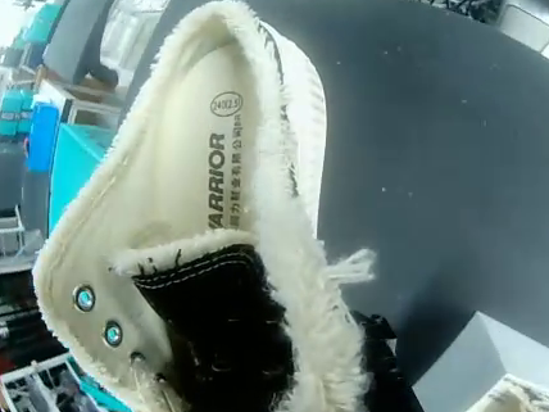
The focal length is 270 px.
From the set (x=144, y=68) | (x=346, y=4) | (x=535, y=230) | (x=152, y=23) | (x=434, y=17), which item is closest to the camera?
(x=535, y=230)

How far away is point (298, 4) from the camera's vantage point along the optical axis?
1.118 ft

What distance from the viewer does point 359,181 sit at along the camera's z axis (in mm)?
322

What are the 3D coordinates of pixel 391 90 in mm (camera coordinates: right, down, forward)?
(144, -145, 294)

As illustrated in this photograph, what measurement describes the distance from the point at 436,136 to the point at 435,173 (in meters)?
0.05

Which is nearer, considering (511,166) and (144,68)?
(511,166)

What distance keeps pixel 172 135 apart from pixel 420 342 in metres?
0.37

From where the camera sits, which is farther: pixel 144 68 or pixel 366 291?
pixel 144 68

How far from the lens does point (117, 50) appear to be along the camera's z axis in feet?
6.37

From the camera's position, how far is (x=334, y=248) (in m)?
0.34

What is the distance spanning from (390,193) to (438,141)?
8.8 centimetres

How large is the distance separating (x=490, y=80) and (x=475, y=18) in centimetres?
87.0

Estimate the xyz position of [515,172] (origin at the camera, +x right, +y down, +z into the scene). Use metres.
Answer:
(0.288, -0.038, 0.230)

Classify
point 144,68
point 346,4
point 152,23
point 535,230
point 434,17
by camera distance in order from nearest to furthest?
point 535,230 → point 434,17 → point 346,4 → point 144,68 → point 152,23

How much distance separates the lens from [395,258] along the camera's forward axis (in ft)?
1.01

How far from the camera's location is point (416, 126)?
285 mm

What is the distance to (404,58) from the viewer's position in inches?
11.08

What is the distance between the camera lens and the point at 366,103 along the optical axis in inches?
12.22

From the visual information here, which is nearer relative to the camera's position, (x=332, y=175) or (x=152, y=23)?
(x=332, y=175)

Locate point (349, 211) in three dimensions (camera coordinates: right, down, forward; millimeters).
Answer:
(94, 7, 331)

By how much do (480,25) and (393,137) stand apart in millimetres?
222

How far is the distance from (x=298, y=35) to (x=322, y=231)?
28.8 centimetres

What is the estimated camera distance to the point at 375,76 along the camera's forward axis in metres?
0.30
